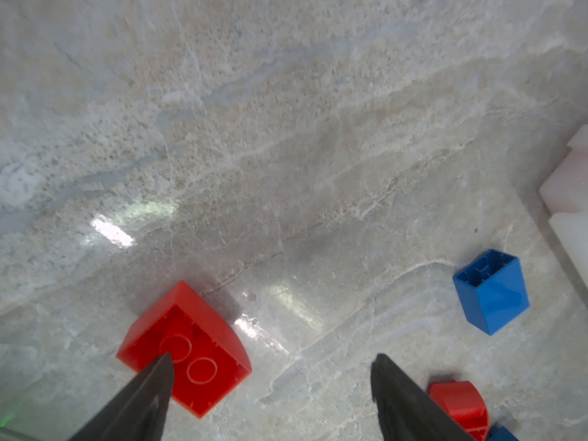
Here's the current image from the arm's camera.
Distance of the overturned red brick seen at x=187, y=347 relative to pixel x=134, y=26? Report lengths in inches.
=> 4.7 inches
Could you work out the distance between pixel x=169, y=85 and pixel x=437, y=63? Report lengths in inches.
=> 5.0 inches
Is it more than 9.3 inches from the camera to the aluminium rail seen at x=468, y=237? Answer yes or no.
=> Aluminium rail not visible
